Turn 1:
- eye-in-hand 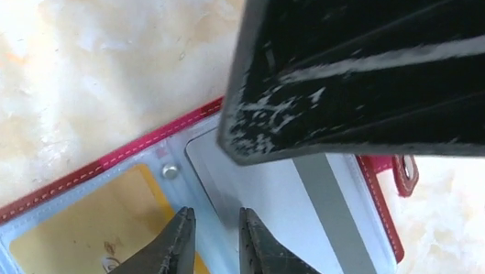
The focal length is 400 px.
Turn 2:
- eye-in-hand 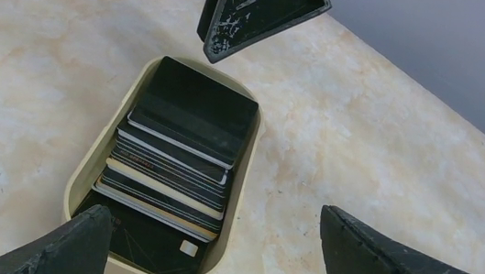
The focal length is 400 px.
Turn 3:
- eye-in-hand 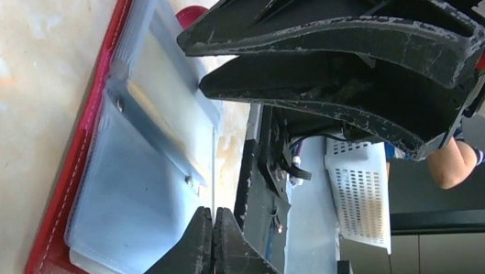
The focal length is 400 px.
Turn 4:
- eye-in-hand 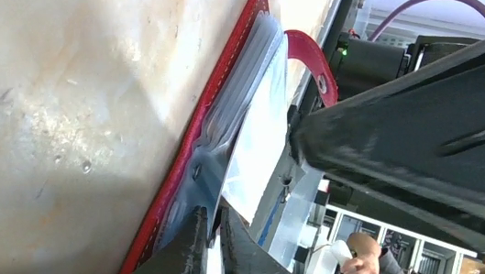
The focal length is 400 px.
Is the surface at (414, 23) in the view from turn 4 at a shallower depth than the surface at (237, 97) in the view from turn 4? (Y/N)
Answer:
N
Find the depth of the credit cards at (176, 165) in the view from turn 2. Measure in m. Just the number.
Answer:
0.280
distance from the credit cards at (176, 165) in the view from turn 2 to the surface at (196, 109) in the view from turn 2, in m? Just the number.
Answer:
0.052
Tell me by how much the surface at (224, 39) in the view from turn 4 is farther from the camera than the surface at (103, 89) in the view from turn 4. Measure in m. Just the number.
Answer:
0.059
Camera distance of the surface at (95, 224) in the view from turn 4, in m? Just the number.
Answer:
0.098
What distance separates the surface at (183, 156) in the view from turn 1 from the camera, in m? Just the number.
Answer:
0.151
